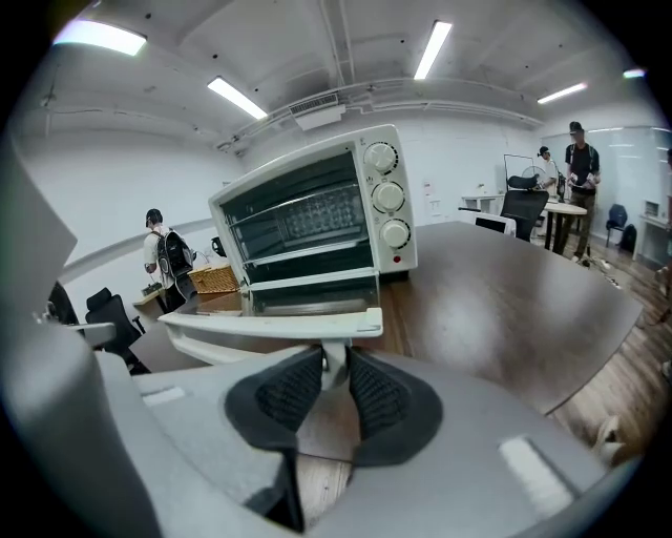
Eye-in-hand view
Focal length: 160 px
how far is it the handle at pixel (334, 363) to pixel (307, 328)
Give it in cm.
Close to 3.4cm.

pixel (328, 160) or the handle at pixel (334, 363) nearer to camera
The handle at pixel (334, 363) is in front.

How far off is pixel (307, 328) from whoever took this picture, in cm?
Its depth is about 10.1cm.

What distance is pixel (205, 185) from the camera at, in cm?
Estimated at 225.2cm.

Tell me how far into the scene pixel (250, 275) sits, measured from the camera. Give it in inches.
14.8in from the camera.

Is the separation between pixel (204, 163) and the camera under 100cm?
nope

